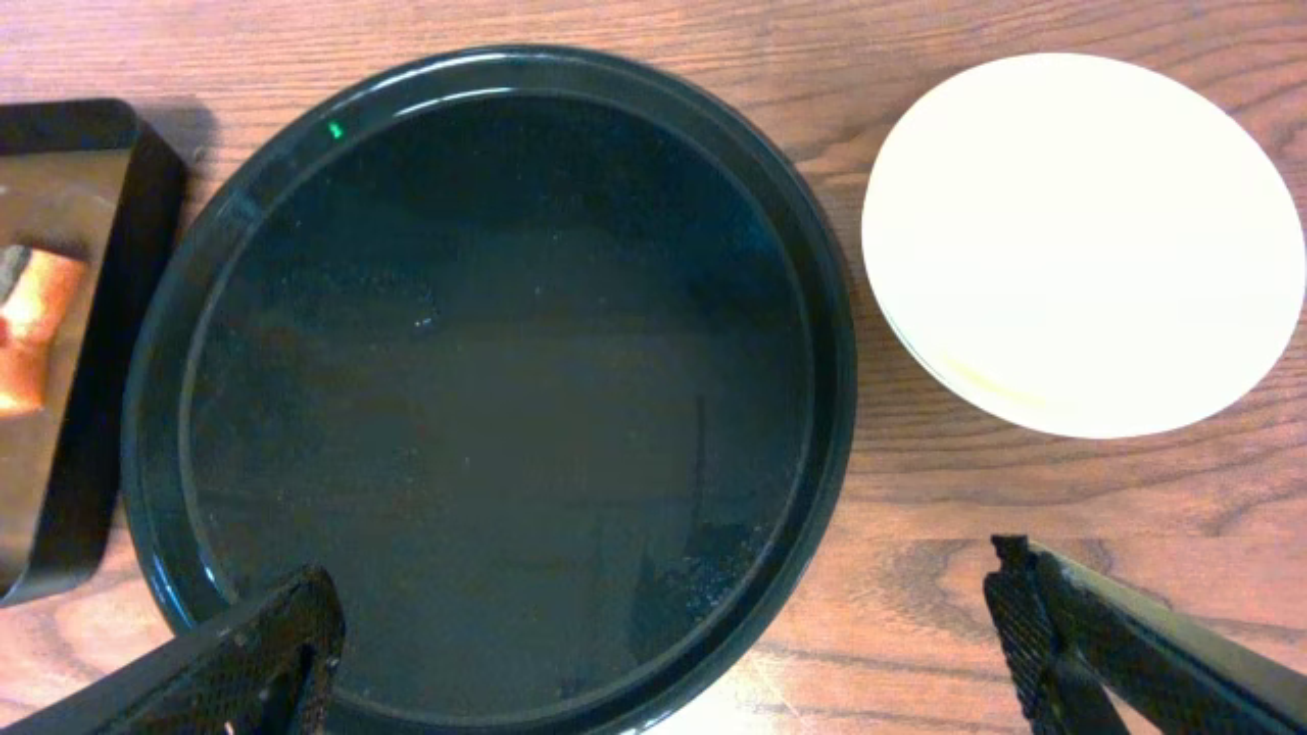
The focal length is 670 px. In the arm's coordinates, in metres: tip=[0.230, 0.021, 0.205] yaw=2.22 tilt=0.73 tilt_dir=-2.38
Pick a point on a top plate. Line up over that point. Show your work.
Top plate: pixel (1081, 233)
Spot straight below the gripper: (696, 582)
Error right in the picture ≈ 0.187 m
Error up in the picture ≈ 0.161 m
Picture right, in the arm's axes = (cos(yaw), sin(yaw)) = (cos(2.22), sin(2.22)) = (-0.605, 0.797)
Picture up, in the arm's axes = (-sin(yaw), cos(yaw)) = (-0.797, -0.605)
Move = error right × picture right + error up × picture up = 0.187 × (-0.605, 0.797) + 0.161 × (-0.797, -0.605) = (-0.241, 0.052) m
Target = tip + move = (0.230, 0.021) + (-0.241, 0.052) = (-0.011, 0.073) m
Distance to move = √((-0.241)² + 0.052²) = 0.247 m
Already lined up (within 0.02 m)? 0.247 ≥ 0.02, so no
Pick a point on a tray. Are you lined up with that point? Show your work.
Tray: pixel (491, 350)
Spot straight below the gripper: (696, 582)
Error right in the picture ≈ -0.102 m
Error up in the picture ≈ 0.110 m
Picture right, in the arm's axes = (cos(yaw), sin(yaw)) = (cos(2.22), sin(2.22)) = (-0.605, 0.797)
Picture up, in the arm's axes = (-sin(yaw), cos(yaw)) = (-0.797, -0.605)
Move = error right × picture right + error up × picture up = -0.102 × (-0.605, 0.797) + 0.110 × (-0.797, -0.605) = (-0.026, -0.148) m
Target = tip + move = (0.230, 0.021) + (-0.026, -0.148) = (0.204, -0.127) m
Distance to move = √((-0.026)² + (-0.148)²) = 0.150 m
Lined up (within 0.02 m)? 0.150 ≥ 0.02, so no
